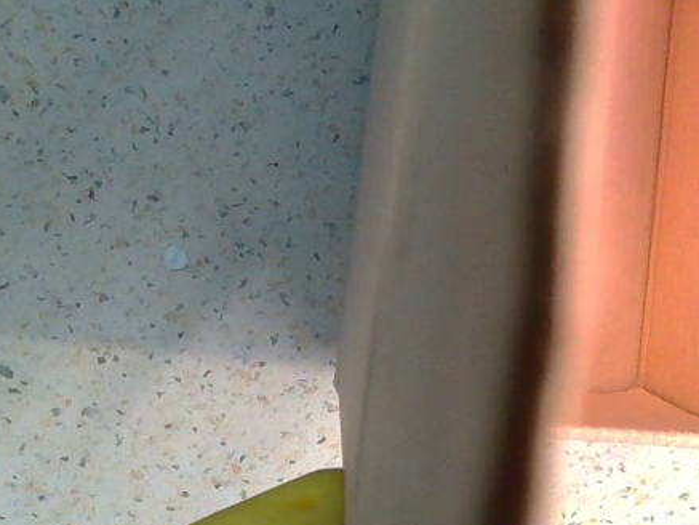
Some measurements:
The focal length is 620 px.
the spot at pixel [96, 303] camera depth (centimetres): 19.5
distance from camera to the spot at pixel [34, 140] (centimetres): 19.0
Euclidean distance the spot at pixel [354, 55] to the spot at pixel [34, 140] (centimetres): 10.3
